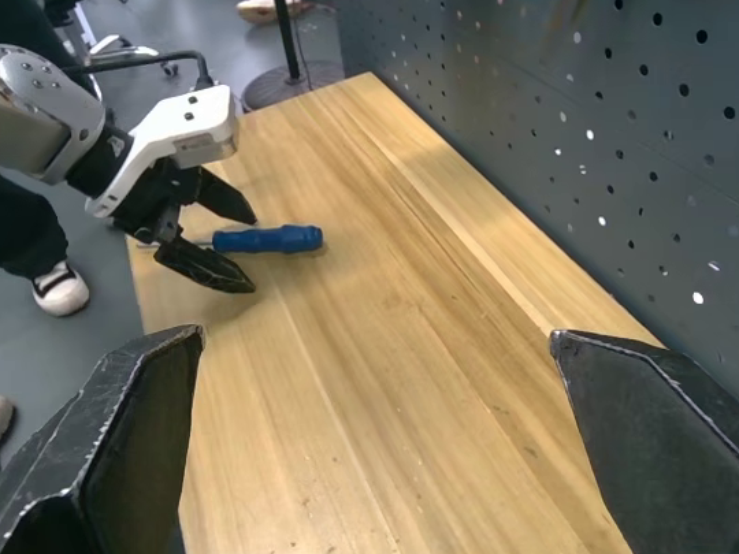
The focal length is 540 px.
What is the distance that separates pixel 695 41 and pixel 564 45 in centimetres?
8.7

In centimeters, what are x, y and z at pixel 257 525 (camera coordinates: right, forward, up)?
(-5.8, 27.5, -13.0)

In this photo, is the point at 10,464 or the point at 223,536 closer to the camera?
the point at 10,464

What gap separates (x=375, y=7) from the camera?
0.530m

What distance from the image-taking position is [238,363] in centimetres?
34.8

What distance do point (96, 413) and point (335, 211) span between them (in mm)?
387

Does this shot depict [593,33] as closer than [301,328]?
Yes

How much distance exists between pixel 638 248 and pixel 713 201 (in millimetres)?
66

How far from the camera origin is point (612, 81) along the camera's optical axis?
29.8cm

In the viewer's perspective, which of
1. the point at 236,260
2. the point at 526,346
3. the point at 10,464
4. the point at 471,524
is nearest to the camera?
the point at 10,464

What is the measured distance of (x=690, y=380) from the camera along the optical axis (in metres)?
0.074

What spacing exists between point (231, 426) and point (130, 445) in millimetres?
265

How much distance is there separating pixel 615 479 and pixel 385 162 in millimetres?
425

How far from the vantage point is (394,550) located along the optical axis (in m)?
0.263

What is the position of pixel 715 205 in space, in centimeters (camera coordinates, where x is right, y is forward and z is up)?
(16.8, 27.2, 3.5)

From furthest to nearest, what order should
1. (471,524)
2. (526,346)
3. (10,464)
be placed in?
(526,346)
(471,524)
(10,464)

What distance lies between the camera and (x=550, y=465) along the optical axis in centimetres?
28.6

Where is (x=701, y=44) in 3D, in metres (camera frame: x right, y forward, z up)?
(0.144, 0.243, 0.101)

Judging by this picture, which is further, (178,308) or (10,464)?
(178,308)

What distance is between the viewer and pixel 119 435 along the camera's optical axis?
0.207ft

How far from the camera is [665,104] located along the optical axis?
27.3 cm

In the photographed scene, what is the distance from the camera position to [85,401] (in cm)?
6.7

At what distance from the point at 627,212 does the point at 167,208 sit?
28.4cm
